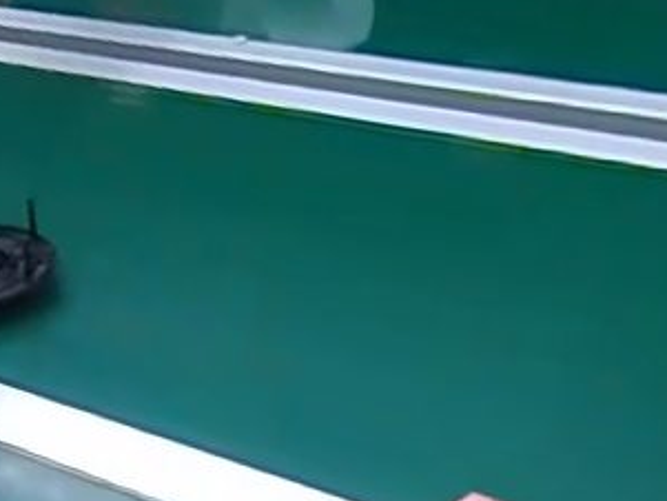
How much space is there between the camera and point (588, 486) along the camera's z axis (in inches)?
28.27

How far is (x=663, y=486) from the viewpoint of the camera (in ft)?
2.315

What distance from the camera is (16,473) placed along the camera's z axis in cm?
57.7

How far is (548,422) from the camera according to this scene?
749 millimetres
